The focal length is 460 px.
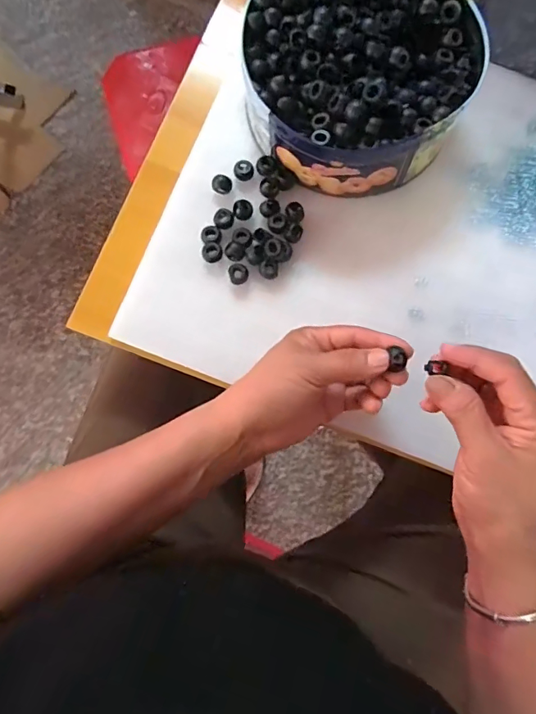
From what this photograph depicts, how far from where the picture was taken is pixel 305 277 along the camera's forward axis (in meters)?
0.40

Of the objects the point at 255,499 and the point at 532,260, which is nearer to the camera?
the point at 532,260

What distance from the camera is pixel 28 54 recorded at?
1.03 m

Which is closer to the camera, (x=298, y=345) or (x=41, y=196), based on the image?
(x=298, y=345)

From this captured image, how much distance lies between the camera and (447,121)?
0.34 metres

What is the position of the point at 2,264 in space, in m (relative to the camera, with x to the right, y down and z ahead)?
(-0.528, -0.187, 0.949)

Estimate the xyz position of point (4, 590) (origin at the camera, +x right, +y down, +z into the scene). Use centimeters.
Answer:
(-17.0, 15.1, 31.9)

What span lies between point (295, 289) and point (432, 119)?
17.1cm

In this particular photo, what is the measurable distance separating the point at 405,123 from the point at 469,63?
9.2 cm

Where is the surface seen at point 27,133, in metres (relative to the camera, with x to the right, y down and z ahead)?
(-0.513, -0.480, 1.002)

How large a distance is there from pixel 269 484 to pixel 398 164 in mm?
646

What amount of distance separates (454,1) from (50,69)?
972 millimetres

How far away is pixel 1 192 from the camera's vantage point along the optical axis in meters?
1.00

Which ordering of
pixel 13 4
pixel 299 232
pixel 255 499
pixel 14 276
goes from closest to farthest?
pixel 299 232, pixel 255 499, pixel 14 276, pixel 13 4

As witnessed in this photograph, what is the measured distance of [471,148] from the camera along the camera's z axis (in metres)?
0.41

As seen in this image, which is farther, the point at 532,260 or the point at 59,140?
the point at 59,140

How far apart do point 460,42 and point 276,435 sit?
35.2 centimetres

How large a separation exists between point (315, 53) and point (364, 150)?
0.09 meters

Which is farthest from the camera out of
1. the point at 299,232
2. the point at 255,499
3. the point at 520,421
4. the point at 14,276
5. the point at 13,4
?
the point at 13,4

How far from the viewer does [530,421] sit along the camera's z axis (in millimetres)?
258

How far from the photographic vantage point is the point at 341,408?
35.0 centimetres

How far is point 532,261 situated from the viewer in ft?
1.31

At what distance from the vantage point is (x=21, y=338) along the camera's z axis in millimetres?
925
